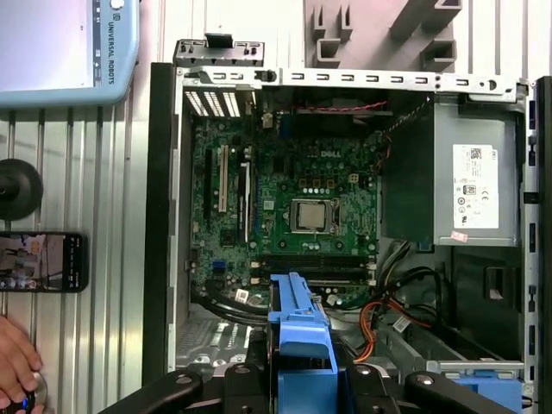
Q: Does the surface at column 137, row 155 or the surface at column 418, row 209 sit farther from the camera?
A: surface at column 137, row 155
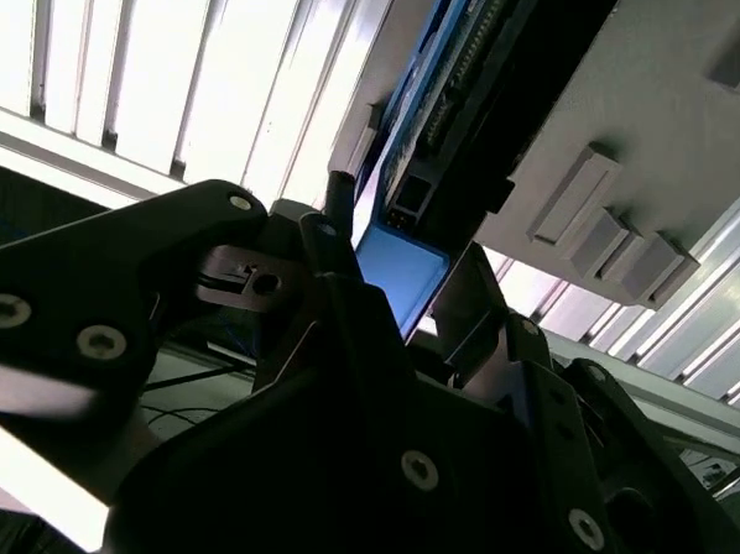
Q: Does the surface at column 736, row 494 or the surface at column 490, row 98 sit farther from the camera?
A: surface at column 736, row 494
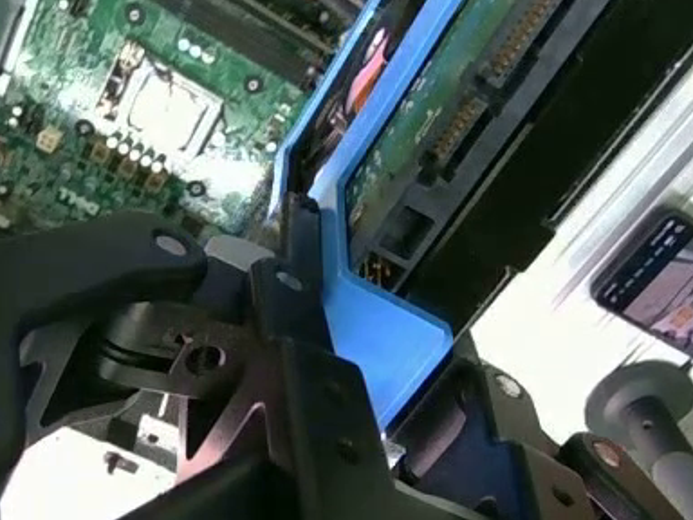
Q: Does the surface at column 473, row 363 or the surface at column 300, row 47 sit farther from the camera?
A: surface at column 300, row 47
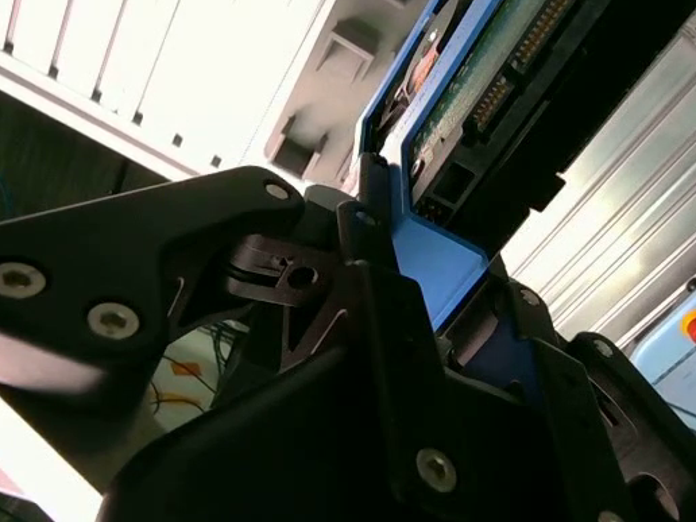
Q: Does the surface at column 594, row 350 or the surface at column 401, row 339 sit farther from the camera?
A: surface at column 594, row 350
